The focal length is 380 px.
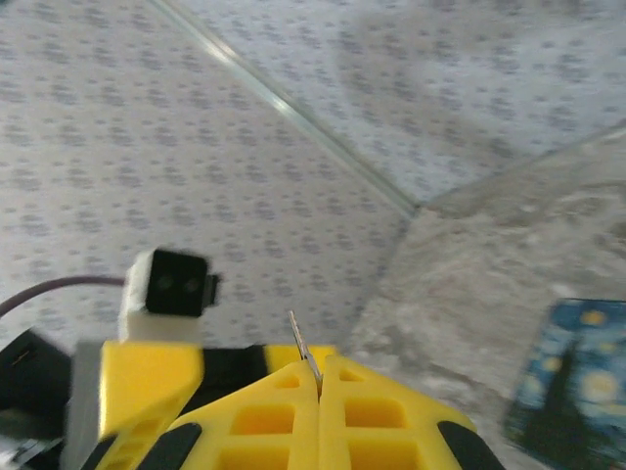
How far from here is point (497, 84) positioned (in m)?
0.59

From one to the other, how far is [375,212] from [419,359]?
1.518 feet

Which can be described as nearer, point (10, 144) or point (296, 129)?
point (10, 144)

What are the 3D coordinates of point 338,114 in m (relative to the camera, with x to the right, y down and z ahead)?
(0.055, -0.272, 0.855)

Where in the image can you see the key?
(301,344)

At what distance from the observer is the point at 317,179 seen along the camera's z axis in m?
0.91

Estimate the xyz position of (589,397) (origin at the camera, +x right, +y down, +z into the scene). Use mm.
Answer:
(187, 110, 257)

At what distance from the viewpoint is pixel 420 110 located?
718mm

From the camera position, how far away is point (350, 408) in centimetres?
7.1

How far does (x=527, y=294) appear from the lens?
1.519ft

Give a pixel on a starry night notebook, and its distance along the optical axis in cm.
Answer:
[577, 382], 27.0 cm

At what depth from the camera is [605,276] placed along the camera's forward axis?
0.39 m

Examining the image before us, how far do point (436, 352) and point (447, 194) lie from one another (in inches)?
16.46

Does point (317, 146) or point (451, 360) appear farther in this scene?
point (317, 146)

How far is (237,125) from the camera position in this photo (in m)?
0.87

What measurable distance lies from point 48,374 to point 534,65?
2.130 ft

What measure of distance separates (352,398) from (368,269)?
86.0 cm

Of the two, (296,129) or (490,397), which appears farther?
(296,129)

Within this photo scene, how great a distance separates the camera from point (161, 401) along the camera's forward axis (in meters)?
0.14
